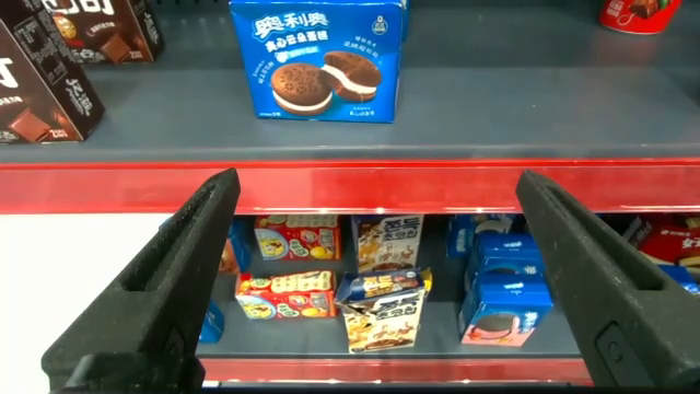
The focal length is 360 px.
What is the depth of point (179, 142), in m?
0.260
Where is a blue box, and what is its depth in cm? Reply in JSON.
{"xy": [312, 83], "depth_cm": 25.8}
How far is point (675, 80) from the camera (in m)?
0.313
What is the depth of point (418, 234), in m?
0.574
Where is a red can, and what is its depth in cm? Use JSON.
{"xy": [650, 21], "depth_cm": 36.2}
